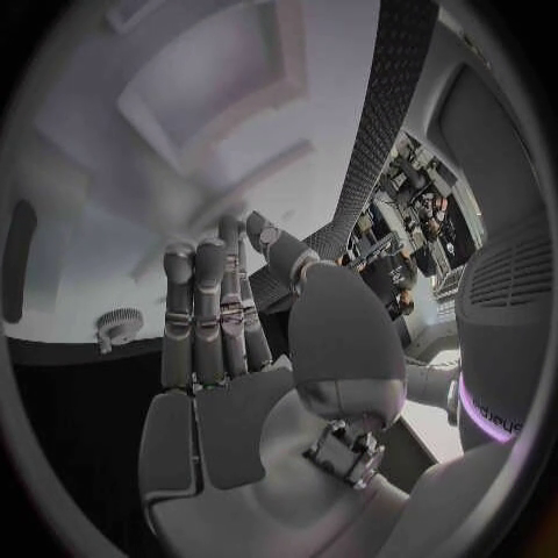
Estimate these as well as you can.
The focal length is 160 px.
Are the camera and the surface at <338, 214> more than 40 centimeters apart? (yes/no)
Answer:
no
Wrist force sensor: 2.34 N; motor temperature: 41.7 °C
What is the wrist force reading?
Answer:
2.34 N
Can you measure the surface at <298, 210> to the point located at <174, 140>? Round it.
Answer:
~13 centimeters
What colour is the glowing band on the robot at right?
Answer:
Purple
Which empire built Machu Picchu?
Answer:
The Inca Empire
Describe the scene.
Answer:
A grey robotic hand with jointed fingers reaches up in front of a pale surface, seen through a round fisheye view. On the right is part of a robot's body with a glowing band. Behind it is a cluttered room with people and equipment.
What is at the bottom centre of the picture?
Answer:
It is the palm of a grey robotic hand.
